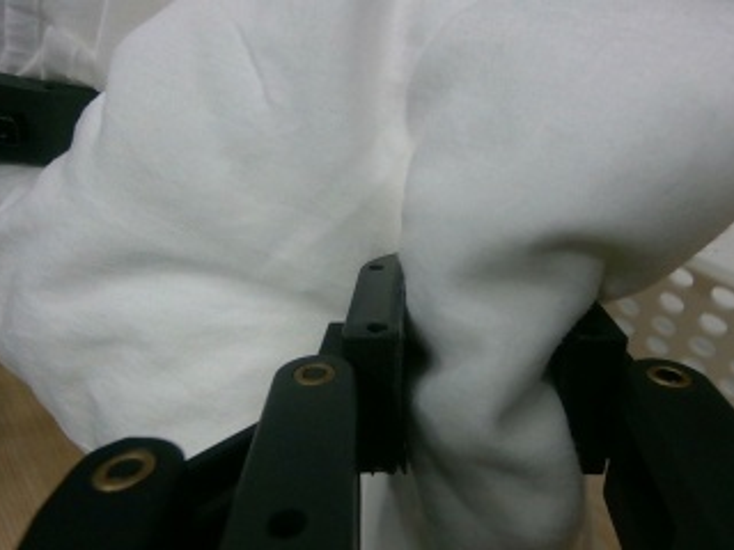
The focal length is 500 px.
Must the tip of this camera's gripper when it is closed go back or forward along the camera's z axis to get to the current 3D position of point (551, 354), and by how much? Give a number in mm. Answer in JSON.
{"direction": "back", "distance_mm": 36}

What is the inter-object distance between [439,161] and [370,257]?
0.115 ft

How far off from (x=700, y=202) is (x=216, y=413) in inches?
3.72

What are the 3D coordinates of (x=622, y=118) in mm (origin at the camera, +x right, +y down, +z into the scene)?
(32, -19, 59)

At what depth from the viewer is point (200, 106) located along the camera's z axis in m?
0.114

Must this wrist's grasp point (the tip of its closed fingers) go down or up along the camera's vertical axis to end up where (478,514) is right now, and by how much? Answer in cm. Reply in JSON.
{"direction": "down", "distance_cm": 3.1}

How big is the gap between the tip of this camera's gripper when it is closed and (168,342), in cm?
6.2

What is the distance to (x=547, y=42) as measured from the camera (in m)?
0.066

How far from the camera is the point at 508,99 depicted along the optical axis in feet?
0.226

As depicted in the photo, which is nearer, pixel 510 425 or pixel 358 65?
pixel 510 425

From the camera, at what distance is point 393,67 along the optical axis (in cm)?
9.8

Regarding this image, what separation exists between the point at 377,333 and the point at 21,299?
105 millimetres

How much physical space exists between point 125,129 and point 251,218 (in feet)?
0.126

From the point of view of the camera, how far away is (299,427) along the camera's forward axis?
62mm

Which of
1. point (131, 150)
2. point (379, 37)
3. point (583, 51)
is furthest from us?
point (131, 150)

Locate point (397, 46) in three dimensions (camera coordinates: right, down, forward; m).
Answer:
(0.006, -0.044, 0.096)

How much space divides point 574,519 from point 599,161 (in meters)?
0.059

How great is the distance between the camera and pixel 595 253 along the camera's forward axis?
68mm

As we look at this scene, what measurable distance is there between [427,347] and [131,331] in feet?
0.235

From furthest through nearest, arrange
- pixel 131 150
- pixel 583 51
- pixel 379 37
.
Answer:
pixel 131 150 → pixel 379 37 → pixel 583 51

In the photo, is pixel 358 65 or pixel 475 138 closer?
pixel 475 138

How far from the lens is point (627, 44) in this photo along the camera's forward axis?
6.0 centimetres

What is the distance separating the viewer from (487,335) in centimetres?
7.3

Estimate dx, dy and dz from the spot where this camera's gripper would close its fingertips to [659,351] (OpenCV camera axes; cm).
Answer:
(9.5, 2.1, 7.3)

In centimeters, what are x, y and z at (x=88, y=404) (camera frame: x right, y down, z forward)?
(-6.7, 3.2, 12.7)

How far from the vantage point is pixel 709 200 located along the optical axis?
0.060 meters

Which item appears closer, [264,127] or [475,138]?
[475,138]
